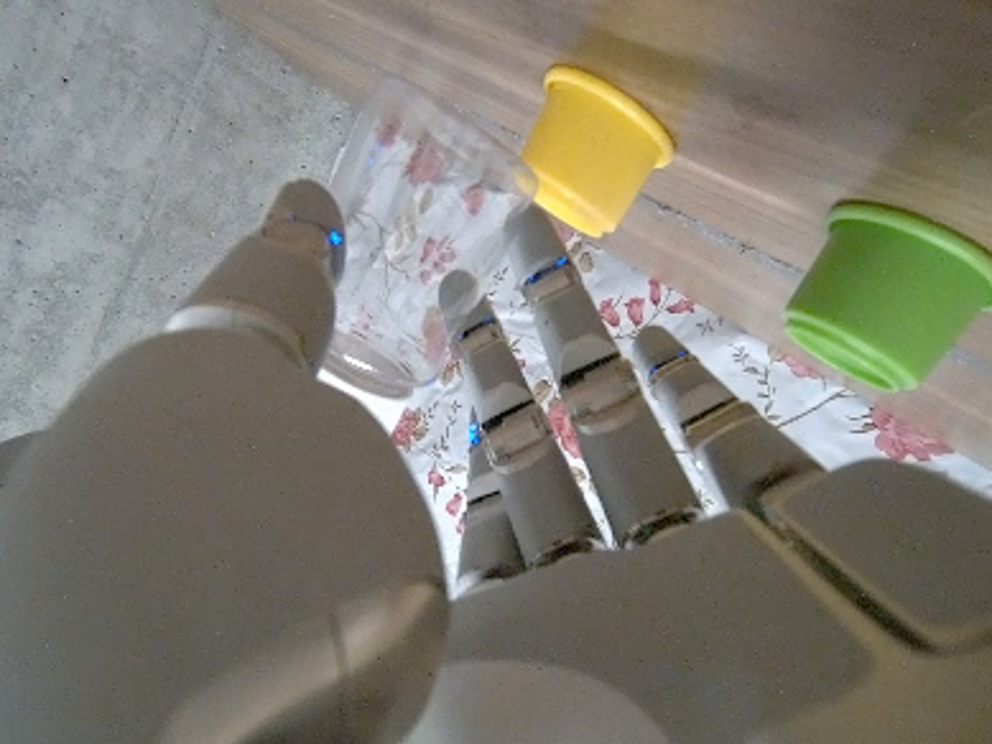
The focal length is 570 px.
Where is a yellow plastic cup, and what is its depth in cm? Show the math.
Pixel: (600, 141)
Opposite edges: (539, 121), (639, 188)
Size in the image = √((639 - 539)² + (188 - 121)²) = 120 px
True size ≈ 4.1 cm
Distance from the camera = focal length × true size / size in the image = 570 × 4.1 / 120 = 19.5 cm
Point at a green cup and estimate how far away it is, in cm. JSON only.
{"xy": [901, 281], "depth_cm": 14.6}
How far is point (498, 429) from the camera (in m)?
0.126
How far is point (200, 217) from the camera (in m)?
0.752
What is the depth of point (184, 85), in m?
0.664
